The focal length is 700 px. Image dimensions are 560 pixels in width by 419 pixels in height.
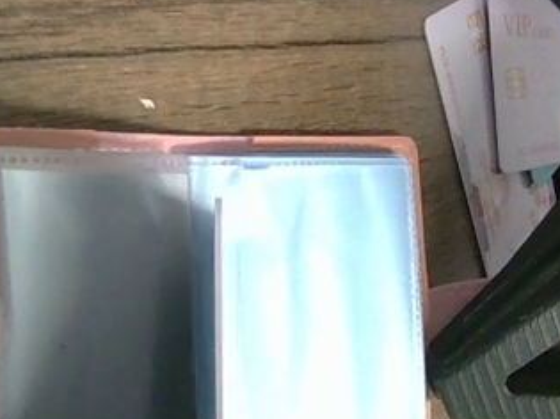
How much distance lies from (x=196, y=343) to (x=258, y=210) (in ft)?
0.091

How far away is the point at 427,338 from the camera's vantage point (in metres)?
0.183

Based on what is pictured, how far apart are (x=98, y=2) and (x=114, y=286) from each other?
0.048m

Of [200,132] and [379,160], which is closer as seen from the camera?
[200,132]

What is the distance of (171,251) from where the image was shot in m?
0.117

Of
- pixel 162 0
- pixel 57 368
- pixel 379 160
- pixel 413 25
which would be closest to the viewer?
pixel 57 368

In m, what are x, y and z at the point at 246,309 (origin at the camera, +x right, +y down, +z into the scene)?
(-0.006, 0.019, 0.128)

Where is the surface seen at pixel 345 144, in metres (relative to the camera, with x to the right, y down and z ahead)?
(0.015, -0.015, 0.163)

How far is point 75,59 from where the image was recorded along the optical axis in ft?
0.370

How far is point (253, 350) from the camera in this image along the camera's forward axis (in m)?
0.129

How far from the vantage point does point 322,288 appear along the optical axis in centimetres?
14.3

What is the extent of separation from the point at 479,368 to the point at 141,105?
0.335 feet

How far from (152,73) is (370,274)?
2.53 inches

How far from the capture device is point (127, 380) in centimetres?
10.9

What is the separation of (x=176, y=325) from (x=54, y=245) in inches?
1.04

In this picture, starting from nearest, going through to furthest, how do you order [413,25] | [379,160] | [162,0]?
1. [162,0]
2. [379,160]
3. [413,25]

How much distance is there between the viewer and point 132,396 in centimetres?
11.0

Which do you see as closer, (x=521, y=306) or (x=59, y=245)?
(x=59, y=245)

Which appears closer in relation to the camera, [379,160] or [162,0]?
[162,0]

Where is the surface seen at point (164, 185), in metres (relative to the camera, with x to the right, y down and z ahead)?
(-0.020, -0.004, 0.117)

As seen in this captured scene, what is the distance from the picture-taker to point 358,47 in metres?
0.169

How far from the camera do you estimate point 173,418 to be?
0.374 feet
